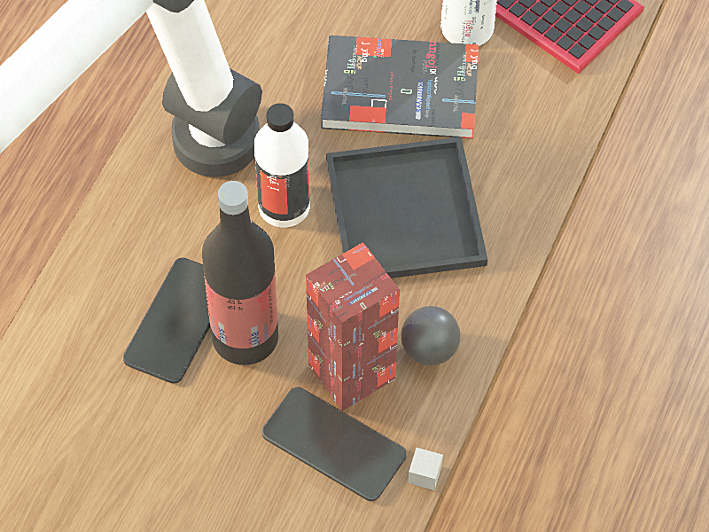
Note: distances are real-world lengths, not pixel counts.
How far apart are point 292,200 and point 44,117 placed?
3.364ft

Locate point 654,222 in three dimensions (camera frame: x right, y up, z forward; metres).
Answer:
(0.469, 0.067, 3.104)

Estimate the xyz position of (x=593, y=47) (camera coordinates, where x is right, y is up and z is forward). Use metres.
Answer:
(0.294, 0.269, 2.445)

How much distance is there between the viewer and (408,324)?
220.2cm

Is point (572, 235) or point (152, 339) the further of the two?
point (572, 235)

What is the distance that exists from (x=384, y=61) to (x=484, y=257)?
0.973 ft

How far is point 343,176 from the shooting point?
2360 millimetres

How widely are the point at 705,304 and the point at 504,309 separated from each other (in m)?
0.840

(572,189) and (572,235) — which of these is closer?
(572,189)

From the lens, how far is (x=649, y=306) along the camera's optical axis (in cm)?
302.9

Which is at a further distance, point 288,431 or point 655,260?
point 655,260

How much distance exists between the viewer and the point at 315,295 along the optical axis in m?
2.065

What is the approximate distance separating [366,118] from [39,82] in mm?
536

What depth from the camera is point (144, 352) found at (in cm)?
223.4

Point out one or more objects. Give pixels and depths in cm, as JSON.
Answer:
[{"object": "block", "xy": [425, 468], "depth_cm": 214.0}, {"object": "phone", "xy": [172, 324], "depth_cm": 225.2}]

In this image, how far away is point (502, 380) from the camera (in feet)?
9.722

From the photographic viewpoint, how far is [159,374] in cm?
222.0

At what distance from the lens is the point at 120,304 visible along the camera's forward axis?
7.462ft
